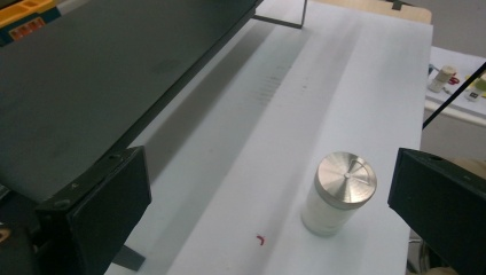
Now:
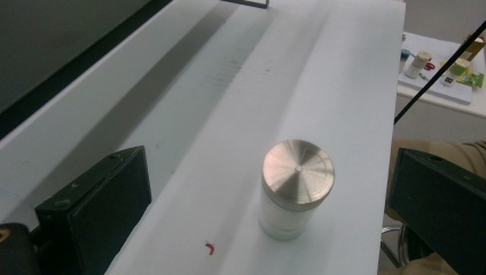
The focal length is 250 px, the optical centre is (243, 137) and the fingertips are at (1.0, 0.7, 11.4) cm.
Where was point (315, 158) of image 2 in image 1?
[361, 169]
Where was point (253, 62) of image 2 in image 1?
[291, 78]
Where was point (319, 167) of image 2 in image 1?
[364, 176]
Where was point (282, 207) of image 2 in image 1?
[330, 205]
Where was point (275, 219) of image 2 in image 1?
[321, 216]
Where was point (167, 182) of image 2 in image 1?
[221, 183]
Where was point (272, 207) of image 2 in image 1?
[320, 205]
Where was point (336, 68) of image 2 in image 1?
[367, 85]
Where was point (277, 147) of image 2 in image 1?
[329, 157]
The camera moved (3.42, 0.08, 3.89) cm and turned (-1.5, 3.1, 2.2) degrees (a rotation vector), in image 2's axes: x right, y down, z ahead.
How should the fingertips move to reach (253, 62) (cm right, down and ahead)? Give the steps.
Match in image 1: (291, 78)
Lens distortion: small
Corrected for the turn = (291, 78) rotated by (1.5, -3.1, -2.2) degrees = (275, 70)
Disparity in x = 275 - 253 = 22 px
Pixels from centre = 275 - 243 = 32 px
Depth = (focal length × move right - pixels from centre × move ahead) / disparity = (250 × 3.42 - 32 × 3.89) / 22 = (855 - 124.48) / 22 = 730.52 / 22 = 33.2 cm
Right of the camera ≈ 1.4 cm
Down from the camera ≈ -10.1 cm
Offset = (right, down, depth) - fingertips = (1.4, -10.1, 33.2) - (1.0, 0.7, 11.4) = (0.4, -10.8, 21.8) cm
Between the fingers? no
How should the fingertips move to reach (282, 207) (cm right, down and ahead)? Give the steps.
Match in image 1: (330, 205)
Lens distortion: small
Corrected for the turn = (330, 205) rotated by (1.5, -3.1, -2.2) degrees = (317, 194)
Disparity in x = 317 - 282 = 35 px
Pixels from centre = 317 - 243 = 74 px
Depth = (focal length × move right - pixels from centre × move ahead) / disparity = (250 × 3.42 - 74 × 3.89) / 35 = (855 - 287.86) / 35 = 567.14 / 35 = 16.2 cm
Right of the camera = (x - centre x) × depth / focal length = (282 - 243) × 16.2 / 250 = 2.5 cm
Down from the camera = (y - centre y) × depth / focal length = (207 - 137) × 16.2 / 250 = 4.5 cm
Offset = (right, down, depth) - fingertips = (2.5, 4.5, 16.2) - (1.0, 0.7, 11.4) = (1.5, 3.8, 4.8) cm
Between the fingers? no
